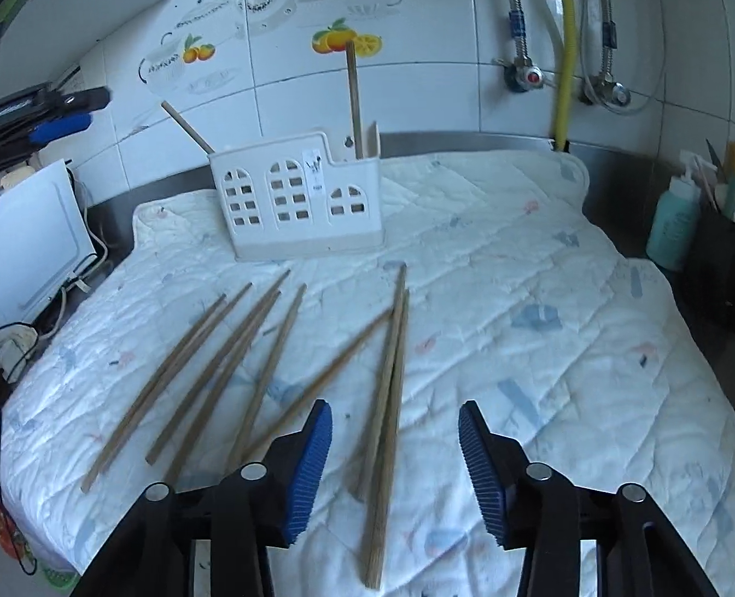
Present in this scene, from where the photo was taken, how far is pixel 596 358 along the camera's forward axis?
205mm

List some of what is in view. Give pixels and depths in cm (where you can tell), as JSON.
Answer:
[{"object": "teal bottle", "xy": [673, 226], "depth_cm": 28.3}, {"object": "white board", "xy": [33, 237]}, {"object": "quilted cloth", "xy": [531, 308], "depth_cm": 26.1}, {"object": "yellow hose", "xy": [566, 46]}, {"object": "white slotted utensil holder", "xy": [301, 199], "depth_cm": 35.2}]

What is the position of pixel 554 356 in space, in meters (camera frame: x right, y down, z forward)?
(0.135, 0.041, 0.214)

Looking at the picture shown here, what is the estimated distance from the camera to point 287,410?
208 millimetres

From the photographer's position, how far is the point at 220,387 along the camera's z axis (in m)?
0.230

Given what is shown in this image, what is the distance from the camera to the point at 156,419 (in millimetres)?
211

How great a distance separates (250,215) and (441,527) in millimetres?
360

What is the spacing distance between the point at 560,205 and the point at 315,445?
0.492m

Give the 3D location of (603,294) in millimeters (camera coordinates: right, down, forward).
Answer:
(219, -8, 259)

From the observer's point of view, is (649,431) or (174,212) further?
(174,212)

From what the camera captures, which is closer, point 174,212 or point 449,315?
point 449,315

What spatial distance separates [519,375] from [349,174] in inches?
9.97

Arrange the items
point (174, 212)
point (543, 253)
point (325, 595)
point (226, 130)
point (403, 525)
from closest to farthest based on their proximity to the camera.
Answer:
point (325, 595), point (403, 525), point (543, 253), point (226, 130), point (174, 212)

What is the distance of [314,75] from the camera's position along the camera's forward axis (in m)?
0.414

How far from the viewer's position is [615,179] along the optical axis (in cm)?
40.1

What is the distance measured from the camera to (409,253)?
0.368 meters

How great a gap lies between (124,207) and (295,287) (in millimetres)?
524

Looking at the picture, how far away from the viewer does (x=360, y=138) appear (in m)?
0.310
